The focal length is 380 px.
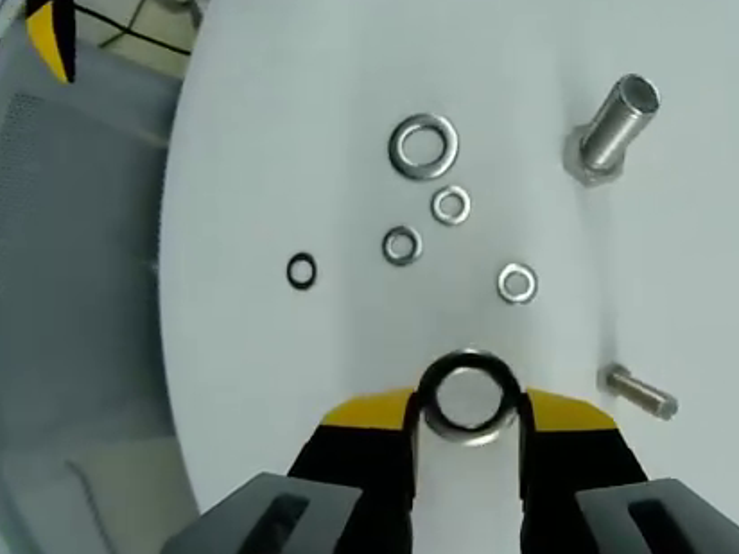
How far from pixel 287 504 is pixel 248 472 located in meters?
0.168

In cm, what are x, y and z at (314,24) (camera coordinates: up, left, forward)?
(16.0, 4.4, 20.7)

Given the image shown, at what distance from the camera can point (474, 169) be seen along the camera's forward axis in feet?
0.569

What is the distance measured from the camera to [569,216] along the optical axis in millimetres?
159

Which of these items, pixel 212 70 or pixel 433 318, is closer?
pixel 433 318

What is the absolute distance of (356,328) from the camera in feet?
0.605

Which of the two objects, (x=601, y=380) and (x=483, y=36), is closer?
(x=601, y=380)

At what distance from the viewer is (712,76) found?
135 millimetres

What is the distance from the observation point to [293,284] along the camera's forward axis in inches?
7.62

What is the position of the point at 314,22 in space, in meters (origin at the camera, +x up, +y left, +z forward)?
(0.162, 0.045, 0.207)

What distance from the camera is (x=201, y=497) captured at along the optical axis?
0.208m

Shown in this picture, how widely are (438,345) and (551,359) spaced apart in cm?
5.3

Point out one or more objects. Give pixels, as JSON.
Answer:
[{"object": "big washer", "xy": [469, 398]}]

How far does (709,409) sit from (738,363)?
0.030 metres

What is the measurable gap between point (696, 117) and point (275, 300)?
256mm

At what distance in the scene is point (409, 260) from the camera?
179mm

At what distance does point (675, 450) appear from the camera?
13.5cm
